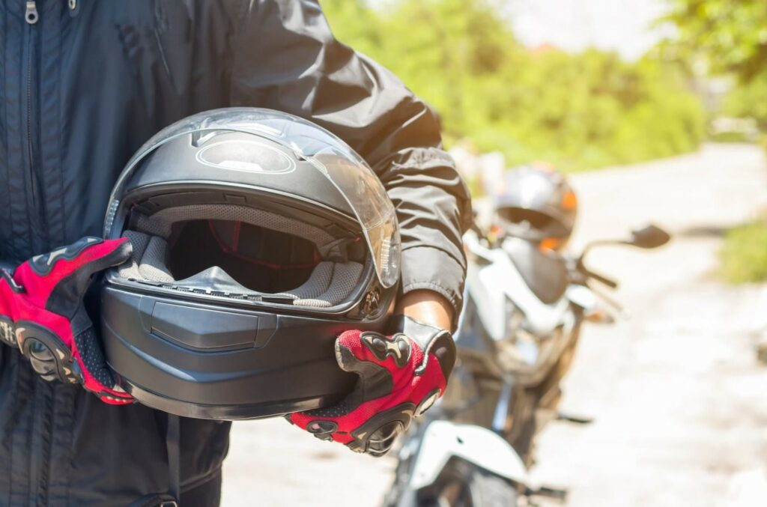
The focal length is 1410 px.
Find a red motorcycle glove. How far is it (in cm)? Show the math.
Position in the image: (384, 385)
Edge pixels: (321, 439), (443, 329)
Apparent size = sqrt((443 - 321)**2 + (439 - 329)**2) = 164 px
True size ~ 14.0 cm
Depth = focal length * true size / apparent size = 1410 * 14.0 / 164 = 120.4 cm
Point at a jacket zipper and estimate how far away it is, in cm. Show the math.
Position in the image: (43, 230)
Edge pixels: (28, 0), (46, 502)
Apparent size = sqrt((46 - 28)**2 + (502 - 0)**2) = 502 px
True size ~ 45.8 cm
Depth = focal length * true size / apparent size = 1410 * 45.8 / 502 = 128.6 cm
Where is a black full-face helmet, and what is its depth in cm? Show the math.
Position in the image: (244, 264)
Edge pixels: (177, 412), (308, 122)
Apparent size = sqrt((308 - 177)**2 + (412 - 122)**2) = 318 px
True size ~ 27.7 cm
Depth = focal length * true size / apparent size = 1410 * 27.7 / 318 = 122.8 cm
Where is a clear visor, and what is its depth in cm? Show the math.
Position in the image: (311, 151)
Edge pixels: (168, 126), (394, 213)
Apparent size = sqrt((394 - 168)**2 + (213 - 126)**2) = 242 px
True size ~ 21.6 cm
Depth = focal length * true size / apparent size = 1410 * 21.6 / 242 = 125.9 cm
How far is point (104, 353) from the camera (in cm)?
123.8
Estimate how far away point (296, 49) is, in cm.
136.0
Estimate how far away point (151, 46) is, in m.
1.319
